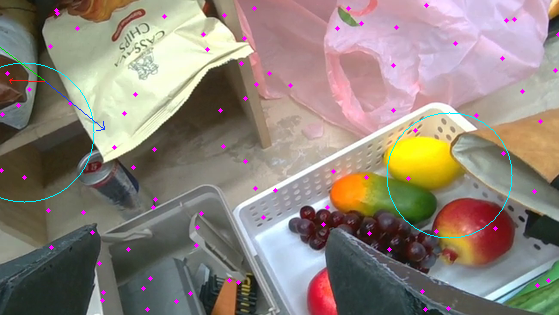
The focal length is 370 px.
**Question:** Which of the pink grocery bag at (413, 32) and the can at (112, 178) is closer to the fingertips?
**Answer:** the can

